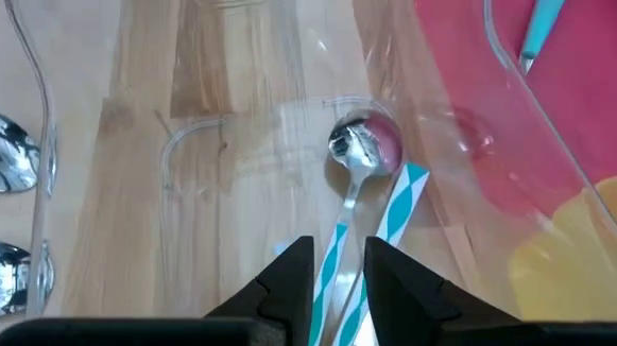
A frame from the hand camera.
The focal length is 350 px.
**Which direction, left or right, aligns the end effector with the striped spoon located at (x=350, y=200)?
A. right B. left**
A.

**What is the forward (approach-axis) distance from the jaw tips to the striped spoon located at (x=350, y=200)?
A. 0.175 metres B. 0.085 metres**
B.

